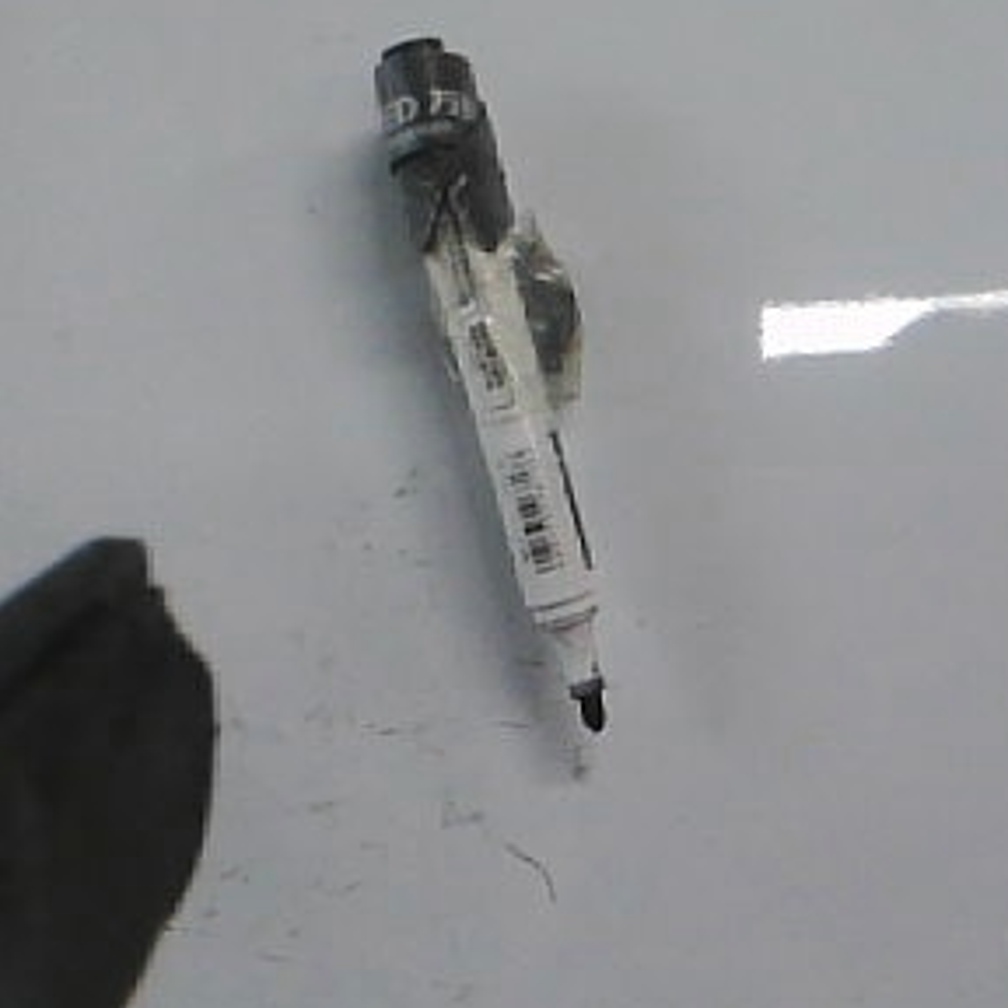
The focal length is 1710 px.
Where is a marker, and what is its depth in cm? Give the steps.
Location: (509, 316)
Edges: (423, 40), (598, 608)
Apparent size = √((598 − 423)² + (608 − 40)²) = 594 px
Actual size ≈ 11.7 cm
Distance = focal length × actual size / apparent size = 1710 × 11.7 / 594 = 33.7 cm
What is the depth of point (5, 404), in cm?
35.9
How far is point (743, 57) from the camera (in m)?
0.366
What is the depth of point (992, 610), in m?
0.354
